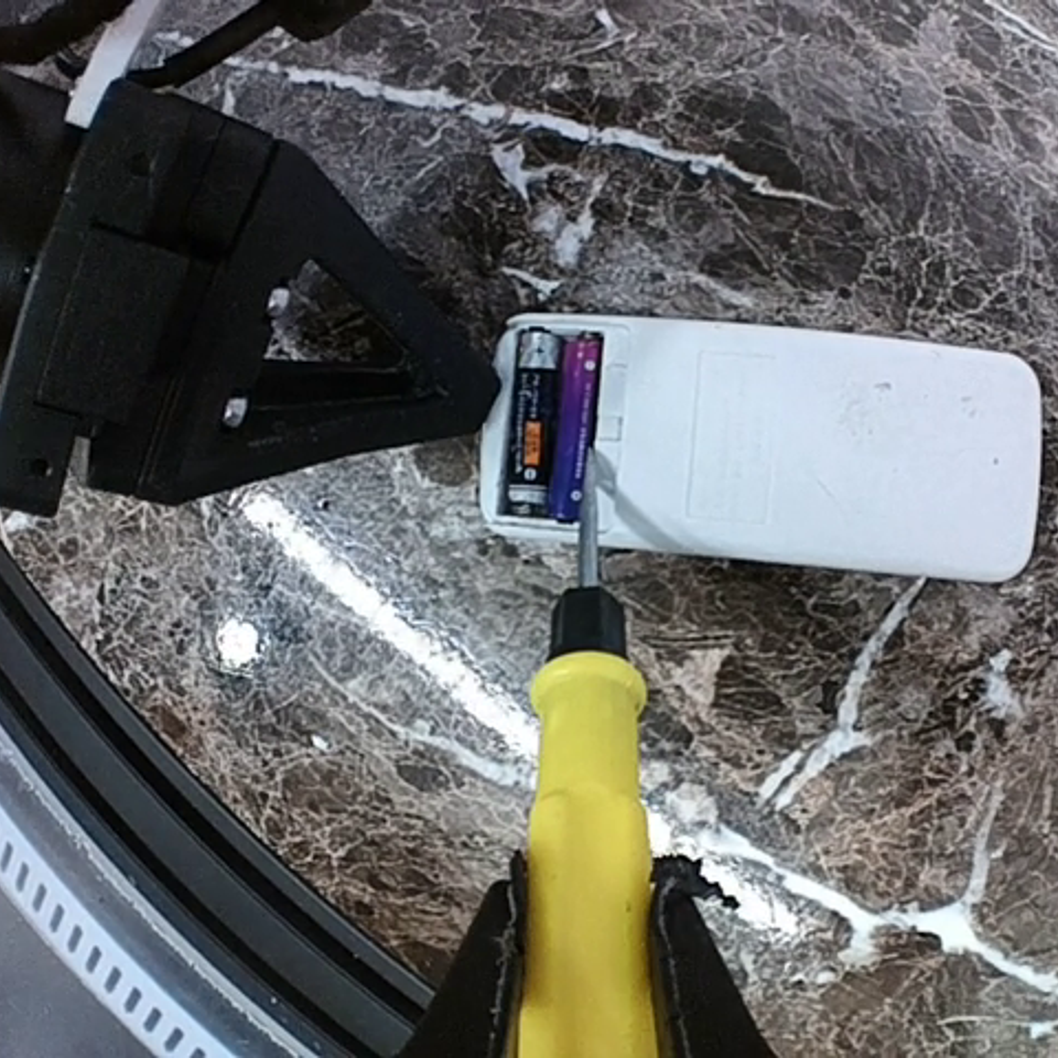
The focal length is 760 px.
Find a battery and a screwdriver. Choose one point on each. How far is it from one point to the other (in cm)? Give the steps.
Battery: pixel (541, 347), depth ≈ 17.5 cm
Screwdriver: pixel (585, 1008), depth ≈ 6.8 cm
Difference across the image ≈ 9.4 cm
Depth difference = 17.5 - 6.8 = 10.7 cm
Straight-line distance = sqrt(difference across the image^2 + depth difference^2) = sqrt(9.4^2 + 10.7^2) = 14.2 cm
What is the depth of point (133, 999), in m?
0.209
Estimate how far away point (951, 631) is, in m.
0.174
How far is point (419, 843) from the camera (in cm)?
19.5
